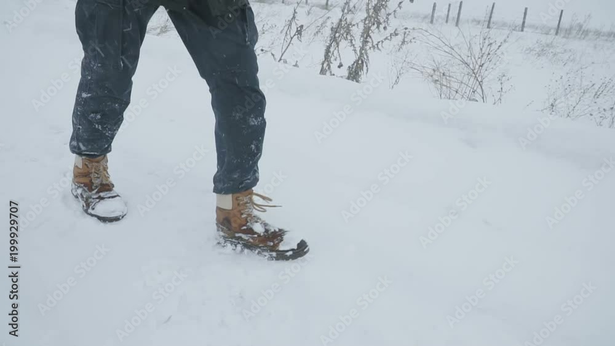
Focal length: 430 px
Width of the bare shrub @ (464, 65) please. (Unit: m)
about 0.83 meters

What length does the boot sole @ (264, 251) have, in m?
about 0.27 meters

